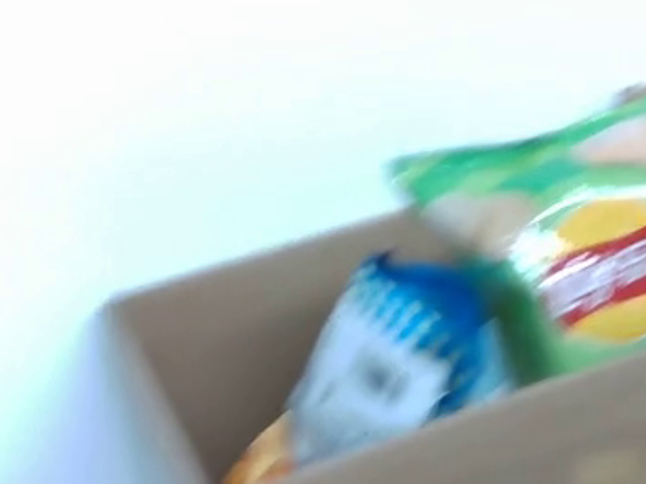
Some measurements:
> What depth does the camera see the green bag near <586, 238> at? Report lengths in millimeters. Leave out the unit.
487
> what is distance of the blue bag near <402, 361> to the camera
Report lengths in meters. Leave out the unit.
0.501
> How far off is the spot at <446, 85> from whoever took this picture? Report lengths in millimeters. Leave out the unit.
648
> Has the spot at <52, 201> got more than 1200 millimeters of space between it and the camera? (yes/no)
No.
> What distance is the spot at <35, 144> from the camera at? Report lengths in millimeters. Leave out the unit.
568
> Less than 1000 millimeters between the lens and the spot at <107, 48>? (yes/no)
Yes.
